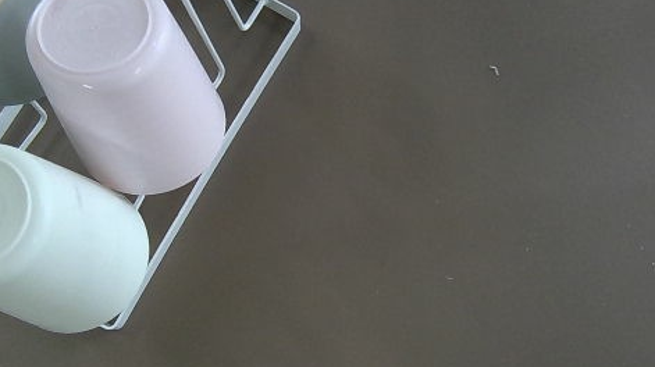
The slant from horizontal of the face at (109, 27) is 8°.
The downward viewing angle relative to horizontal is 77°.
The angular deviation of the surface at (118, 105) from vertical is 24°.
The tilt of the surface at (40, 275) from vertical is 19°.
